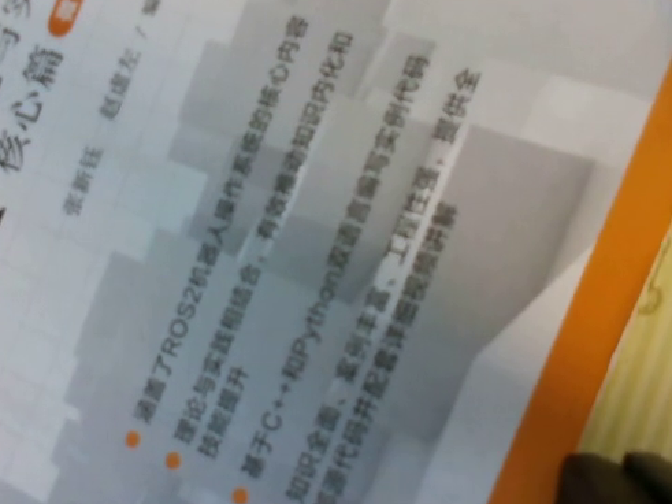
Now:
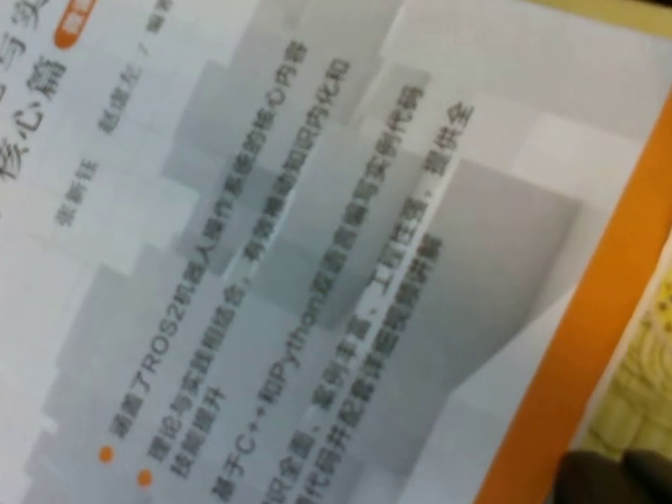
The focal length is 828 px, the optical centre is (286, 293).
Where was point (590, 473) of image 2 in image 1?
on the gripper
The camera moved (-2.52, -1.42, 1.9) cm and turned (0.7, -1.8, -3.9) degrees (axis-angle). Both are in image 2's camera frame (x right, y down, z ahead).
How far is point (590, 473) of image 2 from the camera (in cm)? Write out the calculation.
In image 1: it moves with the camera, so can't triangulate
Depth by eye ≈ 10.7 cm
